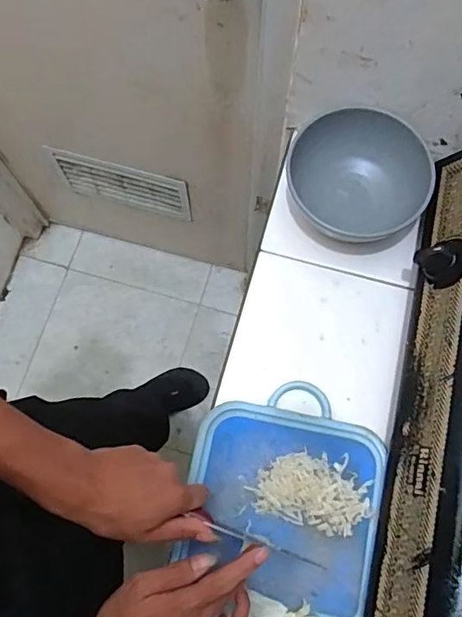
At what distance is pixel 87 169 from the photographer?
1.155m

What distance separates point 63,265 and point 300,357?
108.2 centimetres

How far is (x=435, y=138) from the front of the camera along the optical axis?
24.50 inches

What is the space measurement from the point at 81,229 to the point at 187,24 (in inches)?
36.05

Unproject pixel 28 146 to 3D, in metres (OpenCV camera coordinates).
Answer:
(-0.432, -0.345, 1.107)

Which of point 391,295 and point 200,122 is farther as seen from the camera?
point 200,122

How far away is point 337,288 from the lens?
0.621 m

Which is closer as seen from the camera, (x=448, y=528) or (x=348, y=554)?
(x=448, y=528)

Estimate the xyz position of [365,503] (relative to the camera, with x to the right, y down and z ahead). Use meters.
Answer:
(0.136, 0.196, 0.515)

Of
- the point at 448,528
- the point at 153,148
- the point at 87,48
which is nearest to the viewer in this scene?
the point at 448,528

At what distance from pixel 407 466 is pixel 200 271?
1.072m

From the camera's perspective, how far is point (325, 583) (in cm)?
49.8

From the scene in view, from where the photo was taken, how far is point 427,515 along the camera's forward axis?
1.496 feet

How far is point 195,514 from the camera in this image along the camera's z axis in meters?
0.475

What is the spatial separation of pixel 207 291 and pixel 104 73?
724mm

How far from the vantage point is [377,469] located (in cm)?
53.0

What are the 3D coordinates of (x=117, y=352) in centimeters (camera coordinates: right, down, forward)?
(-31.5, 12.3, 143.2)

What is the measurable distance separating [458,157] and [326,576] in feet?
1.536

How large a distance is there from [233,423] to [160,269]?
1.005 metres

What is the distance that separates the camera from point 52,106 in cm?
96.9

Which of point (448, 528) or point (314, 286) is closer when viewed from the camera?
point (448, 528)

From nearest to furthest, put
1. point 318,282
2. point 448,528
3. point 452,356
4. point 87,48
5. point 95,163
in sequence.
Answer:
point 448,528
point 452,356
point 318,282
point 87,48
point 95,163

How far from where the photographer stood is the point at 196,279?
1492mm
